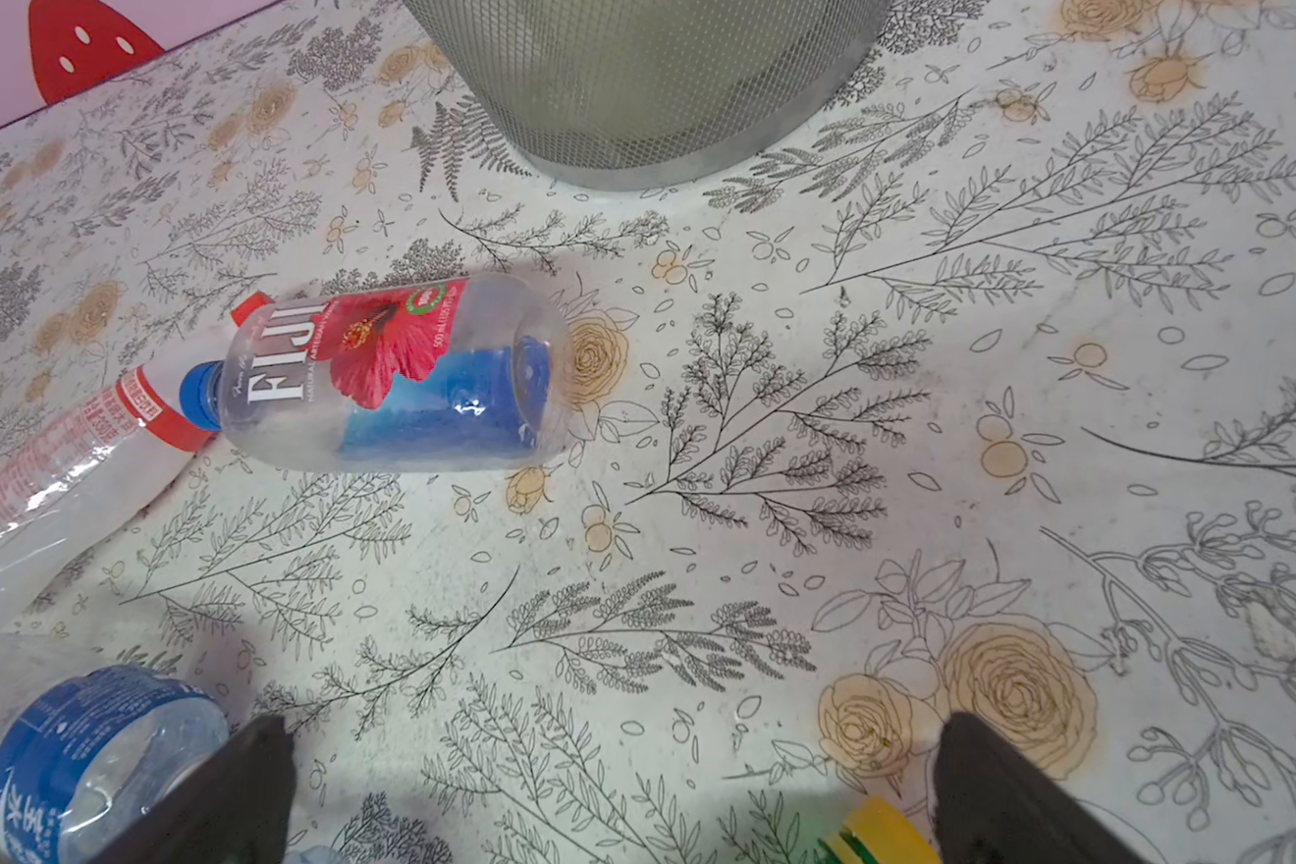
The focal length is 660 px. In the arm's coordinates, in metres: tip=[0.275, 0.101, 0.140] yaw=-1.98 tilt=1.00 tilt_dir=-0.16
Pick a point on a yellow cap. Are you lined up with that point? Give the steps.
Yellow cap: at (884, 850)
Spot straight below the gripper: (767, 762)
Offset right in the image ≈ 0.032 m
Offset up in the image ≈ -0.018 m
Image right, in the arm's axes = (cos(yaw), sin(yaw)) = (cos(-1.98), sin(-1.98)) = (-0.398, -0.917)
Image up, in the arm's axes = (-sin(yaw), cos(yaw)) = (0.917, -0.398)
Move = offset right × image right + offset up × image up = 0.032 × (-0.398, -0.917) + (-0.018) × (0.917, -0.398) = (-0.029, -0.022) m
Goal = tip + move = (0.275, 0.101) + (-0.029, -0.022) = (0.246, 0.079) m
Length of the move = √((-0.029)² + (-0.022)²) = 0.036 m
Lined up (within 0.02 m)? 0.036 ≥ 0.02, so no
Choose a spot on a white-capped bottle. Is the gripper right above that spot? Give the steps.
White-capped bottle: at (46, 740)
Spot straight below the gripper: (767, 762)
Offset right in the image ≈ -0.238 m
Offset up in the image ≈ 0.004 m
Image right, in the arm's axes = (cos(yaw), sin(yaw)) = (cos(-1.98), sin(-1.98)) = (-0.398, -0.917)
Image up, in the arm's axes = (-sin(yaw), cos(yaw)) = (0.917, -0.398)
Move = offset right × image right + offset up × image up = -0.238 × (-0.398, -0.917) + 0.004 × (0.917, -0.398) = (0.098, 0.217) m
Goal = tip + move = (0.275, 0.101) + (0.098, 0.217) = (0.373, 0.318) m
Length of the move = √(0.098² + 0.217²) = 0.238 m
Lined up (within 0.02 m)? 0.238 ≥ 0.02, so no
